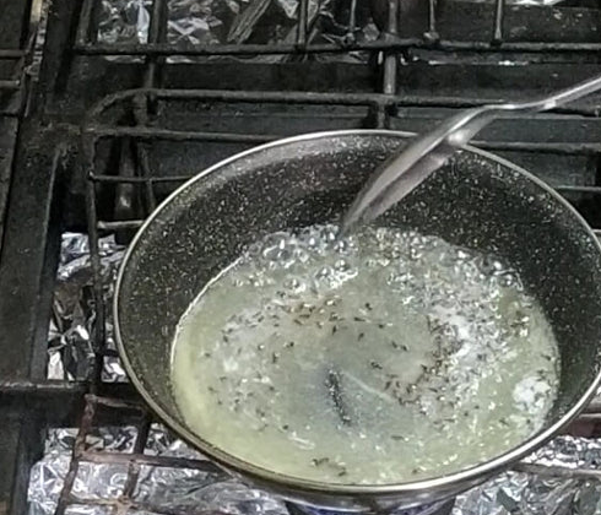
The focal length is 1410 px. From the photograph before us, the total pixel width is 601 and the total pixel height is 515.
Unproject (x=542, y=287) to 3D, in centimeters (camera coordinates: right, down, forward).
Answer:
(12, 1, 68)

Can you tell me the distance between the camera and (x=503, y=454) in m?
0.56

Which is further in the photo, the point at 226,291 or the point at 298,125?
the point at 298,125

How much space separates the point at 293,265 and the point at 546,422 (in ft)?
0.53

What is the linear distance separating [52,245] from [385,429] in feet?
0.87

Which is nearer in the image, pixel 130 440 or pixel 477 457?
pixel 477 457

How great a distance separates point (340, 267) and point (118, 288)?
0.12m

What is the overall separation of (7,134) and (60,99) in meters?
0.04

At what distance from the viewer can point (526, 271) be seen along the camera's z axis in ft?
2.25

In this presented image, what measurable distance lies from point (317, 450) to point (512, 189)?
0.16 meters

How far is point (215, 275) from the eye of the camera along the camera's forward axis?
697 mm

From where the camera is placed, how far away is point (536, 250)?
68 cm

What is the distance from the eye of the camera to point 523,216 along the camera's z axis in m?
0.68

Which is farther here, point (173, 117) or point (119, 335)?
point (173, 117)

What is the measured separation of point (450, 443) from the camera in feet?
2.01

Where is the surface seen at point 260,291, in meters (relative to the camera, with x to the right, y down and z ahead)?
(-0.02, 0.02, 0.69)

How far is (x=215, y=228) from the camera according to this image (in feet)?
2.26

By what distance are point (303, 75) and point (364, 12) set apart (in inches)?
4.9

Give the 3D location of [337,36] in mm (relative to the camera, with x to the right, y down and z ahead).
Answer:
(25, -150, 949)

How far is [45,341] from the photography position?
770mm

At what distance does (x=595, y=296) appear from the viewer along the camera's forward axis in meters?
0.64
